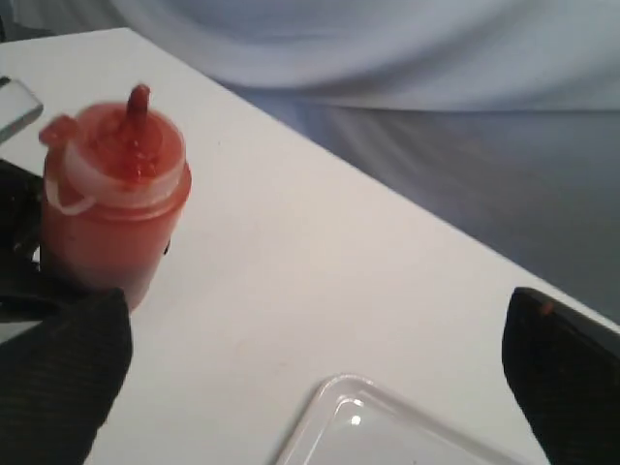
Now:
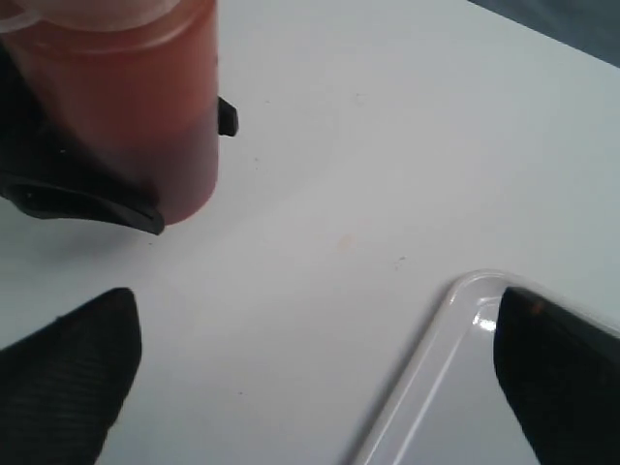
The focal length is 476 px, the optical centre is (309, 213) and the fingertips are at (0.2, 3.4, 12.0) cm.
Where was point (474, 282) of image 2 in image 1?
[337, 382]
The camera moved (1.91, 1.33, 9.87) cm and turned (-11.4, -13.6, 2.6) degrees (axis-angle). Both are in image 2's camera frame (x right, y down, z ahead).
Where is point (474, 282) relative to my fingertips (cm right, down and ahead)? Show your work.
Match in image 1: (337, 382)
Lens distortion: small
With the camera's turn undone = (337, 382) rotated by (11.4, 13.6, -2.6) degrees = (456, 282)
Disparity in x = 456 − 474 = -18 px
Pixels from centre = 456 − 309 = 147 px
Depth = (focal length × move right − pixels from centre × move ahead) ÷ disparity = (476 × 1.91 − 147 × 9.87) ÷ (-18) = (909.16 − 1450.89) ÷ (-18) = -541.73 ÷ (-18) = 30.1 cm
Right of the camera = (x − centre x) × depth ÷ focal length = (474 − 309) × 30.1 ÷ 476 = 10.4 cm
Down from the camera = (y − centre y) × depth ÷ focal length = (282 − 213) × 30.1 ÷ 476 = 4.4 cm
Offset = (right, down, depth) − fingertips = (10.4, 4.4, 30.1) − (0.2, 3.4, 12.0) = (10.2, 1.0, 18.1) cm
Between the fingers? no
